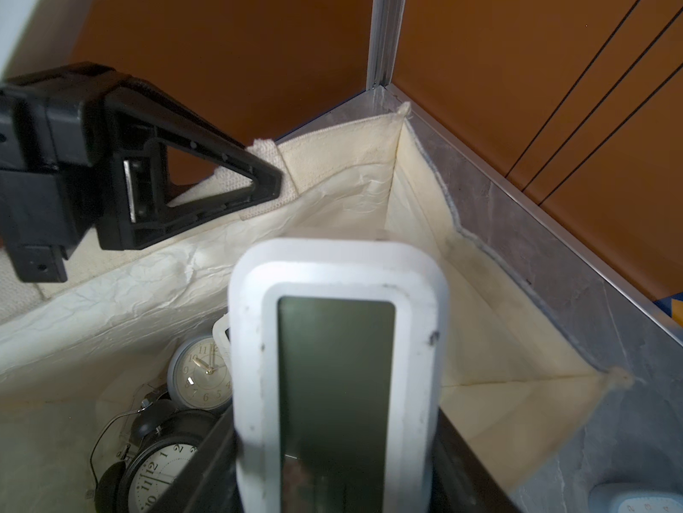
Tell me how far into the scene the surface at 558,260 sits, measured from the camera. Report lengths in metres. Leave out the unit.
0.453

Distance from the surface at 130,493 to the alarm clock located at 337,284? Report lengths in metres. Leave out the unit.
0.296

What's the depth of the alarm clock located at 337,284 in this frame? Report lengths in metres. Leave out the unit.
0.060

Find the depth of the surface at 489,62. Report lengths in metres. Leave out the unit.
0.455

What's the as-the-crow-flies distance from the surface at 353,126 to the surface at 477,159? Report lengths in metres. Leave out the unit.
0.453

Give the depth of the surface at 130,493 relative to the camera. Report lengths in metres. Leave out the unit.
0.230

